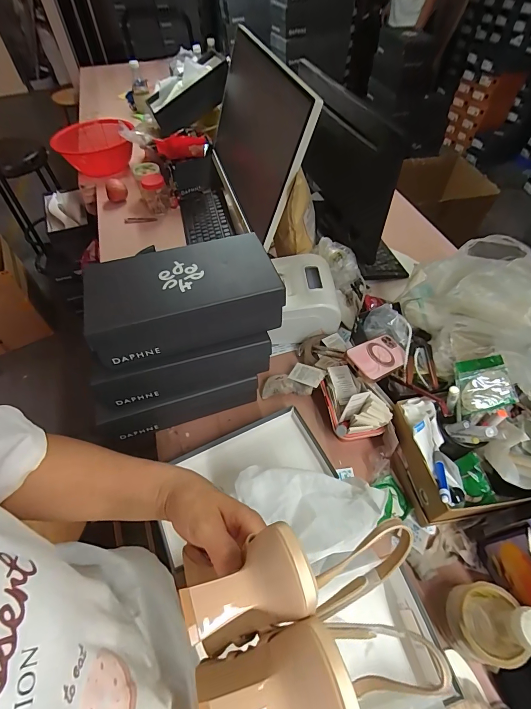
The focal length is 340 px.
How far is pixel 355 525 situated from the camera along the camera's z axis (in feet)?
1.487

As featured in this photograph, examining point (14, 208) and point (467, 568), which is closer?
point (467, 568)

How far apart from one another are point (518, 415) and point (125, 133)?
1.334 metres

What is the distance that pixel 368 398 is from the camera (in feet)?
2.037

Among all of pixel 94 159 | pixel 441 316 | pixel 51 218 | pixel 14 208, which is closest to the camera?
pixel 441 316

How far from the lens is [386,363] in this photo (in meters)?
0.621

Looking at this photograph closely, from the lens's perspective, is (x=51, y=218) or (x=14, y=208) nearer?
(x=51, y=218)

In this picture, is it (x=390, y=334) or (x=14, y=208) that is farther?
(x=14, y=208)

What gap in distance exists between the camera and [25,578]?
0.691ft

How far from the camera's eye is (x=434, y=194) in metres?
1.588

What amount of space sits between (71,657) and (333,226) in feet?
3.295

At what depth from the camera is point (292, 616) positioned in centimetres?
20.9

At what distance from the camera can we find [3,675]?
6.98 inches

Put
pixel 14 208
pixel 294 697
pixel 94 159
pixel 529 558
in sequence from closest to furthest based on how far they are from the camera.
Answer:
1. pixel 294 697
2. pixel 529 558
3. pixel 94 159
4. pixel 14 208

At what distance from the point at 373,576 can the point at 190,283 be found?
44.0 cm

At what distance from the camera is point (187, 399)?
24.76 inches

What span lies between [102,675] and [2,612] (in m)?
0.089

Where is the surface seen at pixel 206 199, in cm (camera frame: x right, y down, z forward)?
(-19.8, -51.5, 114.1)

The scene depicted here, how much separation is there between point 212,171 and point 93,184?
1.546ft

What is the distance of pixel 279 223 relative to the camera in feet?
2.605

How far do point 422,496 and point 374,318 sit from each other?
346 millimetres

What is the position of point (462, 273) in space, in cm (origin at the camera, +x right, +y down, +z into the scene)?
(40.1, -16.5, 70.3)

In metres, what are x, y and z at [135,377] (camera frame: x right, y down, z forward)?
(-0.209, 0.037, 0.553)
